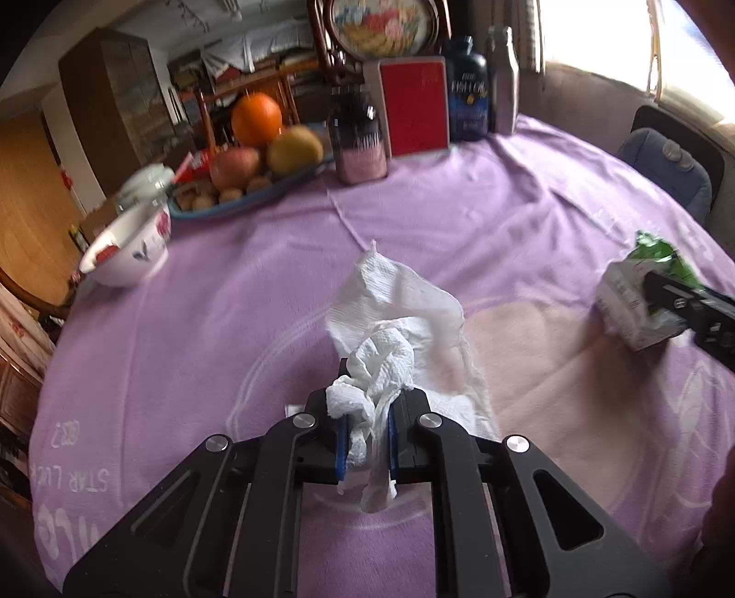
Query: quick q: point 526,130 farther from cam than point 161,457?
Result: Yes.
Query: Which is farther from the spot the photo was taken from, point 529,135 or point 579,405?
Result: point 529,135
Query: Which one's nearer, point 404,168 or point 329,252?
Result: point 329,252
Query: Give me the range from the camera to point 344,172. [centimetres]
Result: 30.8
